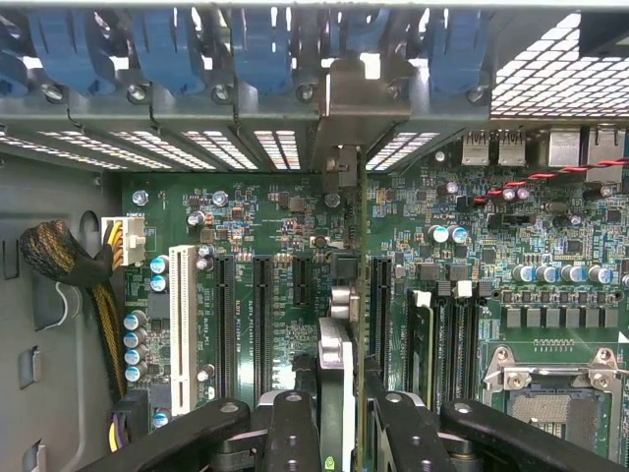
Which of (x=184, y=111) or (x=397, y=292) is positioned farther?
(x=397, y=292)

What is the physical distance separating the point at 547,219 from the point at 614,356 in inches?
3.29

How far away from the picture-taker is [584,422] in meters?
0.208

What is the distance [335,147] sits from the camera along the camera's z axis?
129mm

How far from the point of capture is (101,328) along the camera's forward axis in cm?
19.3

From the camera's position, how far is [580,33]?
0.251 feet

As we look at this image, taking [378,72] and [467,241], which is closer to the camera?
[378,72]

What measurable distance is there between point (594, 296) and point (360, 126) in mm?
183

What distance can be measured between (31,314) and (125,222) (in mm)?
53

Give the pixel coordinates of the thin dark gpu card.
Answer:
(359, 294)

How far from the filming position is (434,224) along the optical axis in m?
0.204

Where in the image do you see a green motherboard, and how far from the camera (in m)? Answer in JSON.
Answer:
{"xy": [492, 294], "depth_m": 0.206}

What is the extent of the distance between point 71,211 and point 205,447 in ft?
0.436

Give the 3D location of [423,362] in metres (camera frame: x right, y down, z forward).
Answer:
(0.054, 0.060, 0.191)

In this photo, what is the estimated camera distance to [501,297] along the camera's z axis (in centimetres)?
20.6

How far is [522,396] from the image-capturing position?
8.13 inches

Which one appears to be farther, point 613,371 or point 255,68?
point 613,371

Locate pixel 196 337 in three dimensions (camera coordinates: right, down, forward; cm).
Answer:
(-6.2, 5.1, 20.4)

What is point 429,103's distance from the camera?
94 millimetres
